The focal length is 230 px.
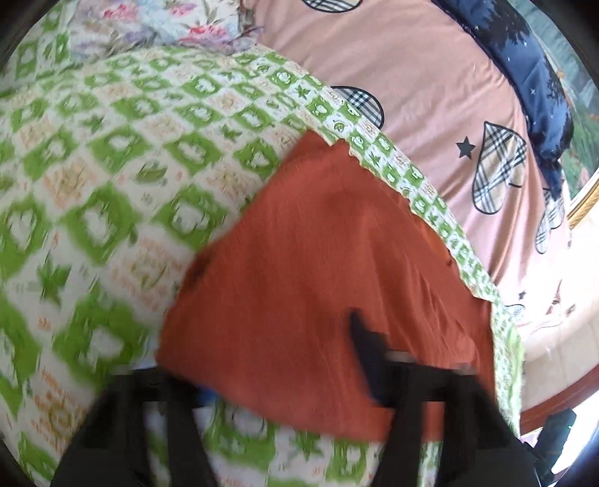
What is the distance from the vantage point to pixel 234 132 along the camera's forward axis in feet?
0.64

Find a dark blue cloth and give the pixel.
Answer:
(532, 75)

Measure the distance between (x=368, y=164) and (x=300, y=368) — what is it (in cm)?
31.0

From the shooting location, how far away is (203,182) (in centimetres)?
15.0

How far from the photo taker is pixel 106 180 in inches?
3.99

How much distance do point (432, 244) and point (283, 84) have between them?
13.13 inches

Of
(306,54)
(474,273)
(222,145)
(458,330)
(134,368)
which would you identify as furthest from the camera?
(474,273)

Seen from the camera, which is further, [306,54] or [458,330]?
[306,54]

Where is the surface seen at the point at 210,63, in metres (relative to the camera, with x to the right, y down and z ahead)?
(-0.117, -0.262, 0.224)

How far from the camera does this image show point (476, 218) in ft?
1.28

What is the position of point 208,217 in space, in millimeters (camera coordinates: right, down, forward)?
(-55, -22, 140)

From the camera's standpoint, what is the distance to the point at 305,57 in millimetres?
310

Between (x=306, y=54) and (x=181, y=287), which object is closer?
(x=181, y=287)

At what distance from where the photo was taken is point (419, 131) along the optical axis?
1.109 feet

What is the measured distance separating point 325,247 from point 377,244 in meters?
0.08

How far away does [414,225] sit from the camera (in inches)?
11.05

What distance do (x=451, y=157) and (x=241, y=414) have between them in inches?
19.16

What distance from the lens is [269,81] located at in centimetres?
27.8
